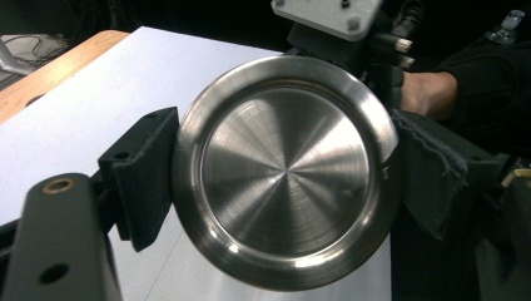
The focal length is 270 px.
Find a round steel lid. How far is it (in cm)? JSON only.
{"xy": [286, 195], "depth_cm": 8.9}
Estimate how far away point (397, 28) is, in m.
0.13
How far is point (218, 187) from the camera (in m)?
0.09
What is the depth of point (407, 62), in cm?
13.6
